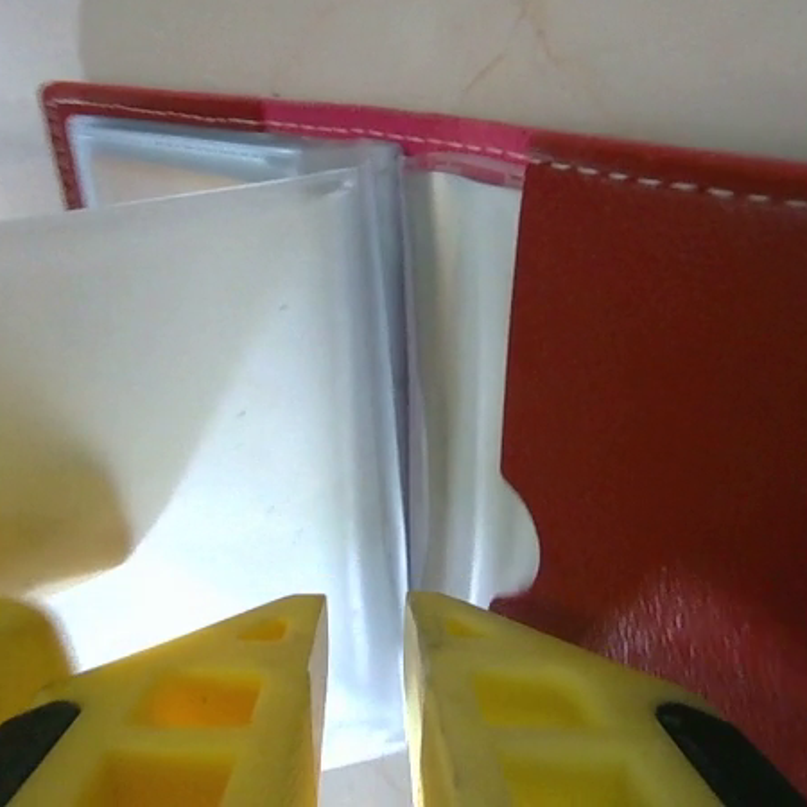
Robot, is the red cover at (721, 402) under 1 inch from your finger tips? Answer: No.
